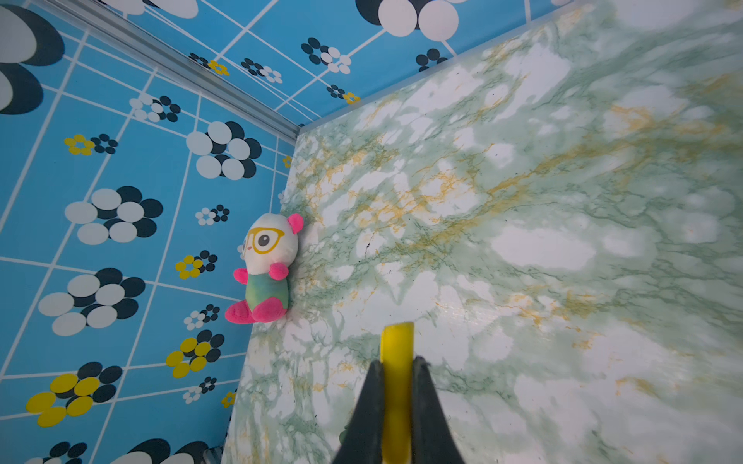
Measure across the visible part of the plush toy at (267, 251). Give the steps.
Physical size ≈ 18.3 cm
Edges: (254, 322), (275, 214)
Apparent size = √((275 − 254)² + (322 − 214)²) = 110 px
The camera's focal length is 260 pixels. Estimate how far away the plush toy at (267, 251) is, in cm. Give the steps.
Depth = focal length × physical size / apparent size = 260 × 18.3 / 110 = 43.3 cm
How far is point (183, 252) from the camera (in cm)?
53.6
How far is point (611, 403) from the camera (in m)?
0.188
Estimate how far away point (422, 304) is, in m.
0.308
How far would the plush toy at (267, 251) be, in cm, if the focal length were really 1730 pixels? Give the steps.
Depth = focal length × physical size / apparent size = 1730 × 18.3 / 110 = 287.8 cm
